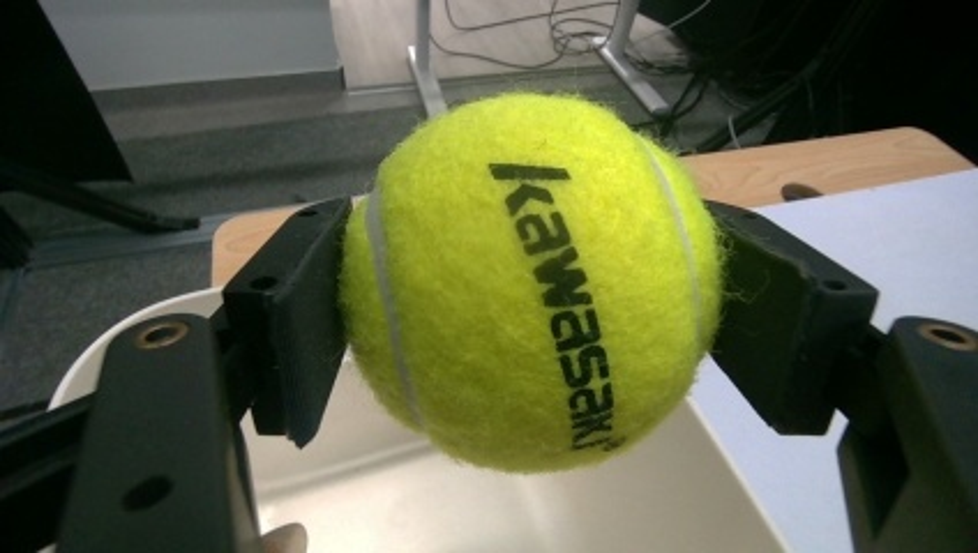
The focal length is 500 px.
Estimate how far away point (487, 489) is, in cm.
27.5
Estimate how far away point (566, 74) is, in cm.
194.6
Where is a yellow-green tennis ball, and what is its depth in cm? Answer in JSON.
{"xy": [531, 275], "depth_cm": 7.6}
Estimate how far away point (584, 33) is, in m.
2.177
